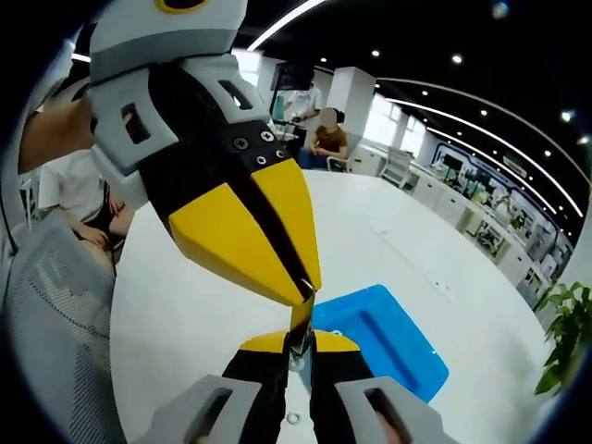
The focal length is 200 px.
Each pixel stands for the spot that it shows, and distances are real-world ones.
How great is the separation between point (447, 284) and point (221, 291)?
479 millimetres

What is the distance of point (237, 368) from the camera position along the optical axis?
0.06 metres

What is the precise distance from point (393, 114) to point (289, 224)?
5.49 meters

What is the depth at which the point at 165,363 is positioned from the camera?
14.4 cm

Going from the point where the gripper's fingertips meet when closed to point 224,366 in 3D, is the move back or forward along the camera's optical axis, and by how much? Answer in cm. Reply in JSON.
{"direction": "forward", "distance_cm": 4.2}

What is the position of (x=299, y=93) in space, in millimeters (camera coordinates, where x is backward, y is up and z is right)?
(-2250, 1991, 9)

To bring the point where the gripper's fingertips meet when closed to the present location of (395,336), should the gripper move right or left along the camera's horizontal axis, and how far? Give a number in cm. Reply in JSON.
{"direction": "right", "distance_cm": 12.8}

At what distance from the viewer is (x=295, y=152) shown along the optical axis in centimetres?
215.9

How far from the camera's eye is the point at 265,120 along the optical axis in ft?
0.25

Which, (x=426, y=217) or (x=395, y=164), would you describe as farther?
(x=395, y=164)

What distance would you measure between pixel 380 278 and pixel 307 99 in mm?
2745

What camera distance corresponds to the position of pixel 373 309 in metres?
0.26

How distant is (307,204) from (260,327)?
20.2 cm

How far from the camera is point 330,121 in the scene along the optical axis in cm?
198.5

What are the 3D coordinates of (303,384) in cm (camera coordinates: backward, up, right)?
(-16.9, -16.5, 0.6)

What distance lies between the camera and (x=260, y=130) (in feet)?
0.24

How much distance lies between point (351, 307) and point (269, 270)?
0.22m

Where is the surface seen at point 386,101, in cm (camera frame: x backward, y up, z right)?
(-365.1, 329.5, 216.6)

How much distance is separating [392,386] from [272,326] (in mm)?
201

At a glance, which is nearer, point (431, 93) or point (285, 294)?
point (285, 294)

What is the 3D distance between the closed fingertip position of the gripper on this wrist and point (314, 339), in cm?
3.6

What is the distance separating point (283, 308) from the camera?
9.94 inches

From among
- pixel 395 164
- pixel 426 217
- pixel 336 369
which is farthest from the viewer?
pixel 395 164

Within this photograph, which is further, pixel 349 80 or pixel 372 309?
pixel 349 80

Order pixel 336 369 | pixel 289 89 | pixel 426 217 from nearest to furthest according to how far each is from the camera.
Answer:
pixel 336 369 < pixel 426 217 < pixel 289 89

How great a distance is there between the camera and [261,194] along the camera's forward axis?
0.07 m

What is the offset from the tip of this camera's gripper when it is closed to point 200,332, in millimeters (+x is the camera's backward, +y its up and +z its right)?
(-67, -56, -122)
